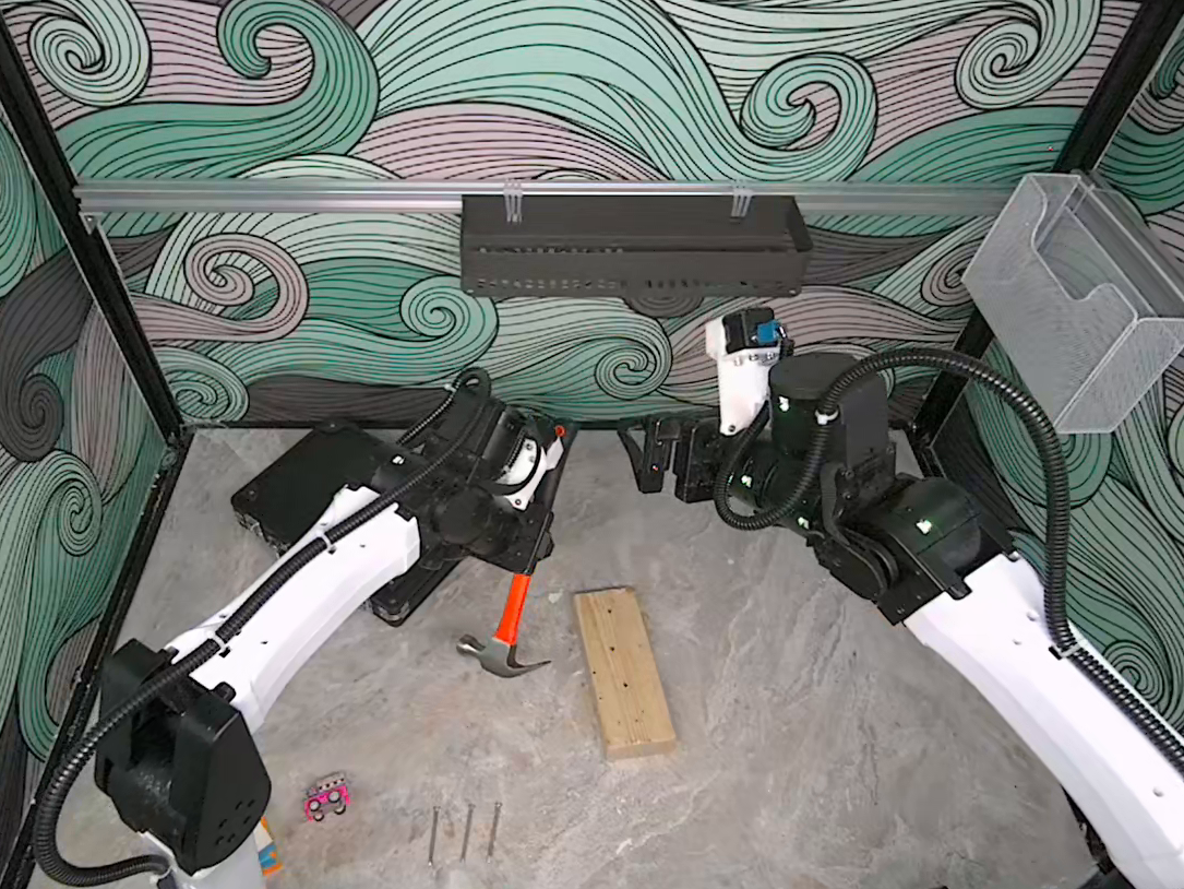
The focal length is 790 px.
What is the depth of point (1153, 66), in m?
0.835
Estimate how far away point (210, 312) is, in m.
1.120
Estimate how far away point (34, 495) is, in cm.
93.2
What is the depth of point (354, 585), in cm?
53.8
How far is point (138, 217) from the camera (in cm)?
101.3
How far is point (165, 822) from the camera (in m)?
0.471
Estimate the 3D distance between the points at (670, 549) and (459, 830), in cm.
46.4
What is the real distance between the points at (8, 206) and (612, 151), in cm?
69.1
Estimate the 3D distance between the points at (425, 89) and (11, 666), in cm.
79.9
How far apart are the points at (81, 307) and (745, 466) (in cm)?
88.8
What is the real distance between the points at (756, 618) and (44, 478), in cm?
89.6
